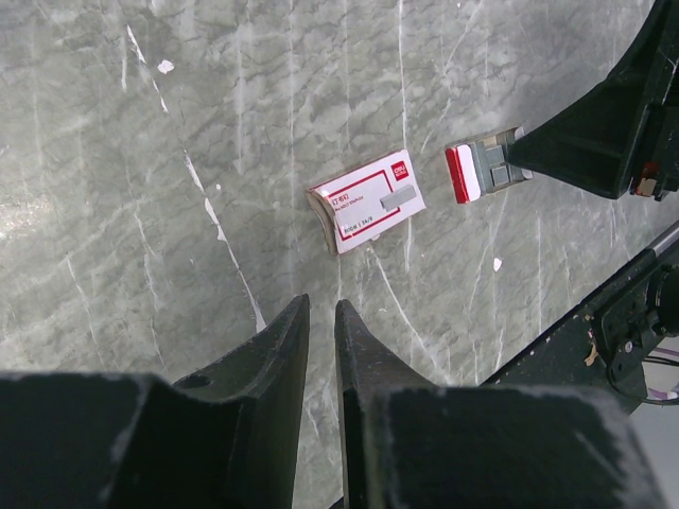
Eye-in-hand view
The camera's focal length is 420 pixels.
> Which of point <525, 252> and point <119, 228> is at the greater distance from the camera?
point <525, 252>
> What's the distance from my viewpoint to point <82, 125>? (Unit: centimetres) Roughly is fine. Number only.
18
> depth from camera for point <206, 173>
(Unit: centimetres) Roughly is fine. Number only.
21
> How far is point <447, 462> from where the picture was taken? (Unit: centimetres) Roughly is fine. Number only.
3
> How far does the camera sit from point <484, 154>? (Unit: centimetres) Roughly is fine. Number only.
29
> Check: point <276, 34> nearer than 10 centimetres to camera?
No.
